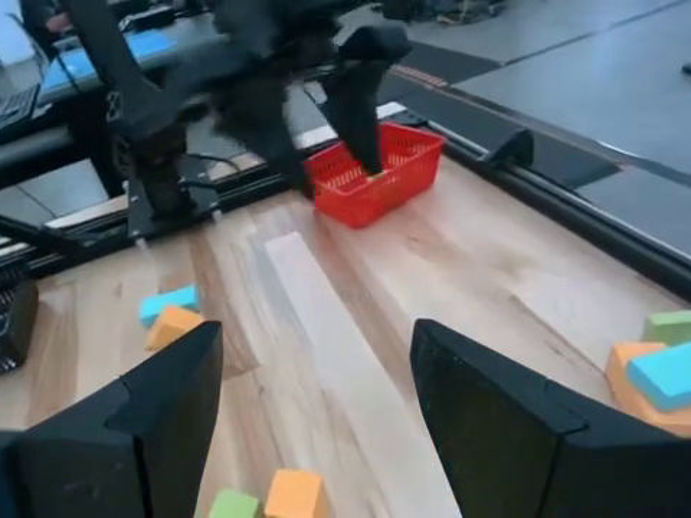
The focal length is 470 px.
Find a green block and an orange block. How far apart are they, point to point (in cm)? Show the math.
Green block: pixel (674, 328), depth ≈ 30.6 cm
Orange block: pixel (295, 488), depth ≈ 27.9 cm
Offset across the image ≈ 26.7 cm
Depth offset = 30.6 − 27.9 = 2.7 cm
Distance = √(offset across the image² + depth offset²) = √(26.7² + 2.7²) = 26.8 cm
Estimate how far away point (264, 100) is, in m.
0.278
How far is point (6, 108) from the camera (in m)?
1.157
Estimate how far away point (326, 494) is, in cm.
30.2
